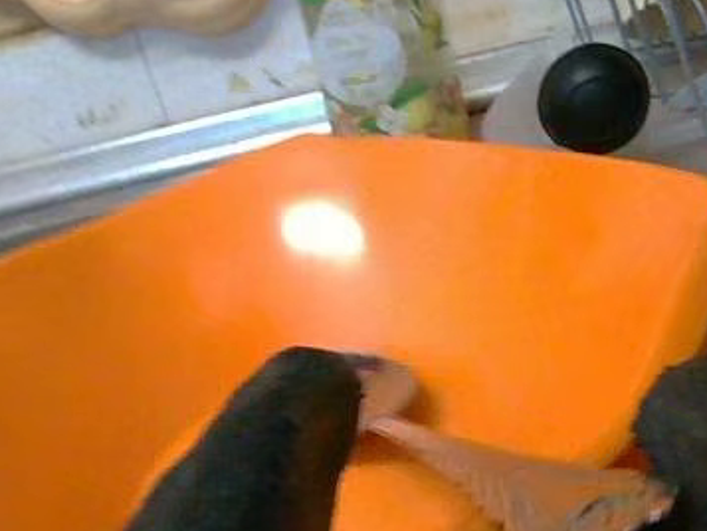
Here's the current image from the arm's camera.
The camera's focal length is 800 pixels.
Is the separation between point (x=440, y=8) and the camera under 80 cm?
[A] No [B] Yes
B
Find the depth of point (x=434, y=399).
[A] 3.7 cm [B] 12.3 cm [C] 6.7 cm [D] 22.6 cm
D
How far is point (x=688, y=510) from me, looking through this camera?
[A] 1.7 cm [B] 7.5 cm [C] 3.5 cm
B
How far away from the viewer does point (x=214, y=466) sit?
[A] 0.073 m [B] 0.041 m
A
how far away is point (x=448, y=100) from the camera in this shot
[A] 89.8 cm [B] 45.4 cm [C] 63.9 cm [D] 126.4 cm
B
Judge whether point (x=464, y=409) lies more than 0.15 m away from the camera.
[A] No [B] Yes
B
